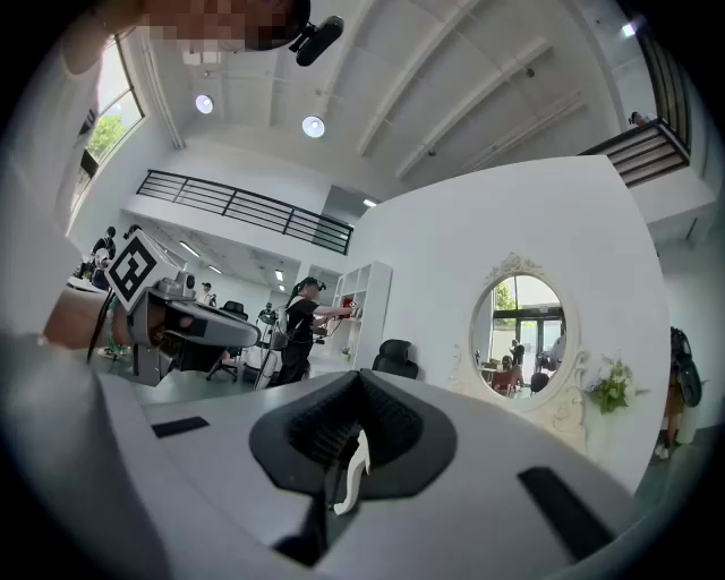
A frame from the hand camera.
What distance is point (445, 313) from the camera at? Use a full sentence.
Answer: The distance between the lens and point (445, 313) is 42.1 in.
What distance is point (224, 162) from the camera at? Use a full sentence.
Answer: The distance between the lens and point (224, 162) is 125.9 in.
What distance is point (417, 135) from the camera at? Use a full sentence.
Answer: The distance between the lens and point (417, 135) is 140.4 in.
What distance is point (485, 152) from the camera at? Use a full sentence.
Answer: The distance between the lens and point (485, 152) is 129.9 in.
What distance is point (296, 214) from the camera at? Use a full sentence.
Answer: The distance between the lens and point (296, 214) is 151.9 in.
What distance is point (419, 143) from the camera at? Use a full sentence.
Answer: The distance between the lens and point (419, 143) is 148.1 in.
